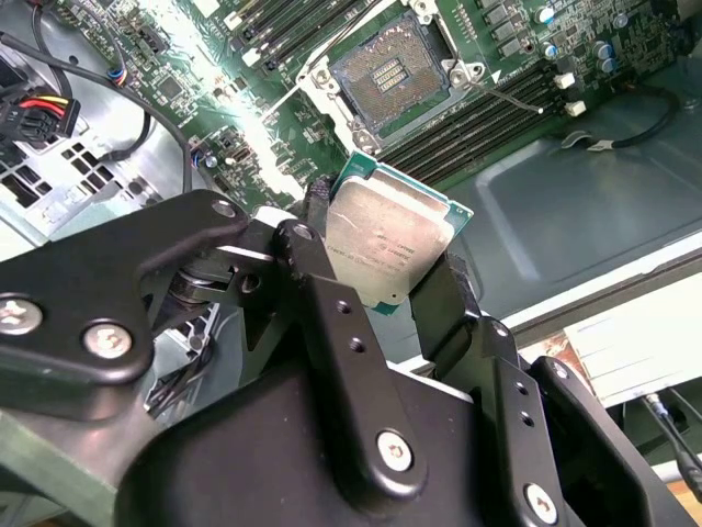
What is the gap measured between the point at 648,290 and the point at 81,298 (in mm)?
199

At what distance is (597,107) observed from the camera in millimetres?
281

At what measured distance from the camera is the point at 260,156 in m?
0.305

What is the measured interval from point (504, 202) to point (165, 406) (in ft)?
0.869

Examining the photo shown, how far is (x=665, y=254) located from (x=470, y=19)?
0.171 metres

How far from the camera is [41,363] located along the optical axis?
0.055m

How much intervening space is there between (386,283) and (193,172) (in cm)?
23.0

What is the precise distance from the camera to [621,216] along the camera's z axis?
211 millimetres

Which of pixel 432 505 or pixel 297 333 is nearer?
pixel 432 505

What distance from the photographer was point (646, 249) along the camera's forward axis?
18.8 centimetres

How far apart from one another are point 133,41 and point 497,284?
10.16 inches

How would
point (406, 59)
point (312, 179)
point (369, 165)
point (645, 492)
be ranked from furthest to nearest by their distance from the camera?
point (312, 179), point (406, 59), point (369, 165), point (645, 492)

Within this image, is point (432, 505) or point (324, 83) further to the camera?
point (324, 83)

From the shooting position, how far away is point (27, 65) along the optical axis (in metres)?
0.254

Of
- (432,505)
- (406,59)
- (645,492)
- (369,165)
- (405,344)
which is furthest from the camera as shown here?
(406,59)

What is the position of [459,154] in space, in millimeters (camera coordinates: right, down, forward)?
(76, -73, 299)

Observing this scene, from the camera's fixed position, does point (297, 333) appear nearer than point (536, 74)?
Yes

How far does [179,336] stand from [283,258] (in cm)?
22.5

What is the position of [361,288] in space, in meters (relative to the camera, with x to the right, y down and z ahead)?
(0.004, 0.010, 0.158)

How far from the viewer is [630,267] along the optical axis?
17.4cm

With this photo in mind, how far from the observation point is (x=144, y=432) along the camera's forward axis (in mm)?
63

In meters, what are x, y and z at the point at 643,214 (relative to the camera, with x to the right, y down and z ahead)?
(0.140, -0.022, 0.204)

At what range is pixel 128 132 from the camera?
30.8 centimetres
